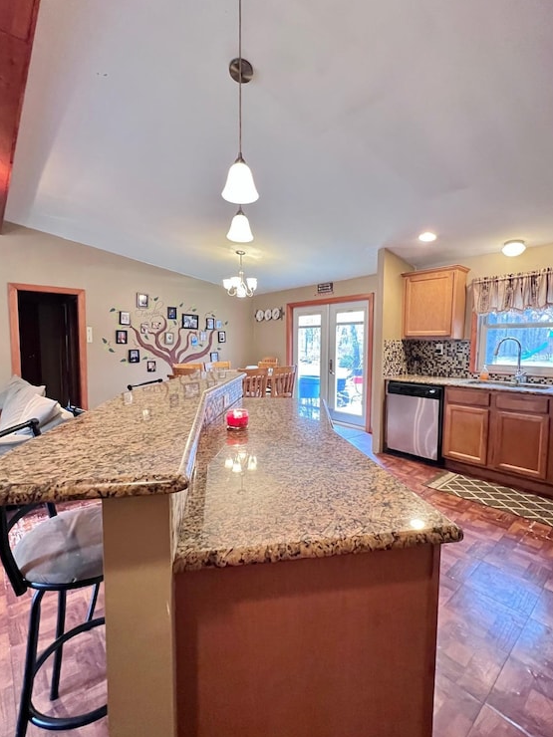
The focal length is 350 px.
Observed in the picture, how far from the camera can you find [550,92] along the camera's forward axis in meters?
1.60

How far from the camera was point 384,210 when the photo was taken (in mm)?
2884

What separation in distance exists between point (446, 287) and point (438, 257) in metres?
0.48

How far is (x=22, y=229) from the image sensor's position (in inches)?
168

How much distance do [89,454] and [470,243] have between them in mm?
3757

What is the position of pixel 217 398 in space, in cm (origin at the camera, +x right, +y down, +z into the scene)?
(-30, 16, 177)

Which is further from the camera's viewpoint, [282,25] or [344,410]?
[344,410]

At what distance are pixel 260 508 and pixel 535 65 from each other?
2.10m

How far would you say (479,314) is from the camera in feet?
11.8

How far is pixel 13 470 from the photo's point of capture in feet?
1.84

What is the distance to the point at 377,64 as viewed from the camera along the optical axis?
5.18ft

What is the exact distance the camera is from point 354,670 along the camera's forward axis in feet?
2.32

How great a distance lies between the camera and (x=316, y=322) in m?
5.64

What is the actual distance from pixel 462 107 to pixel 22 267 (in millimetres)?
4773

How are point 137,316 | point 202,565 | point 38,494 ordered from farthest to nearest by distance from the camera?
point 137,316 → point 202,565 → point 38,494

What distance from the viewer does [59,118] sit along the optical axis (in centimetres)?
219

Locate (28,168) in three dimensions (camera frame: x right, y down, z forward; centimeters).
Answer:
(-203, -164, 289)

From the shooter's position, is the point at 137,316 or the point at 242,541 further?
the point at 137,316

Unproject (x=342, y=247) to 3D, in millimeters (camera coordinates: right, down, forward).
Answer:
(727, -1326, 3818)

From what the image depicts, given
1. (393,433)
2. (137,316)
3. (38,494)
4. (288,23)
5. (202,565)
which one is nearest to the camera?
(38,494)

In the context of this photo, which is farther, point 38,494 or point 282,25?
point 282,25

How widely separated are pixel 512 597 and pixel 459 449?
1.72 m

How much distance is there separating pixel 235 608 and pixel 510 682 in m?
1.37
